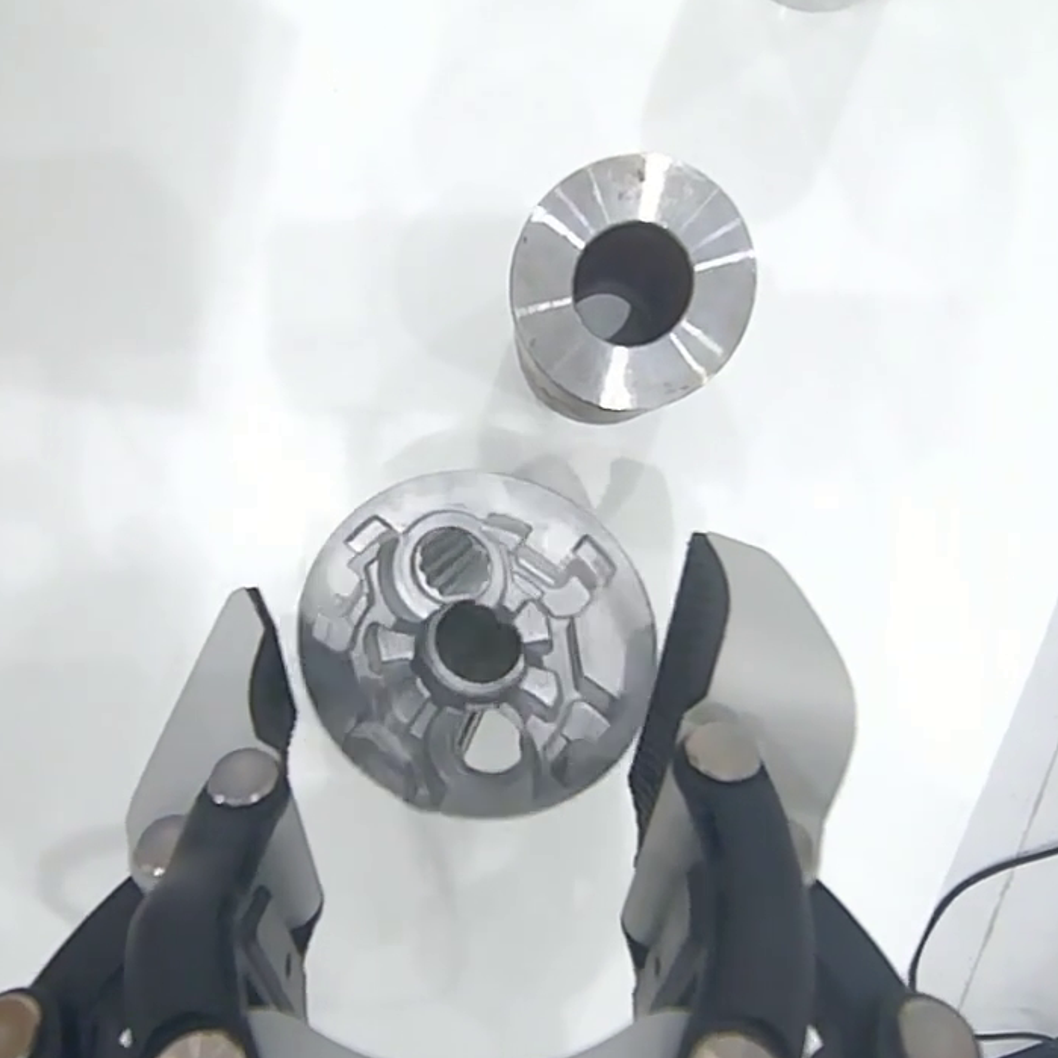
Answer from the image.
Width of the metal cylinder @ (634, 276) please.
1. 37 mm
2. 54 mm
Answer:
1
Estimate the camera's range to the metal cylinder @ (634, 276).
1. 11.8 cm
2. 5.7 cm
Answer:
1
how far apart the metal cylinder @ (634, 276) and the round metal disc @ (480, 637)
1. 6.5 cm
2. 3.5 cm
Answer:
1
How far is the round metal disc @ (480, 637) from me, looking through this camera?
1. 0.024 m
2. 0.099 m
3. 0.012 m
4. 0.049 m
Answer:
2
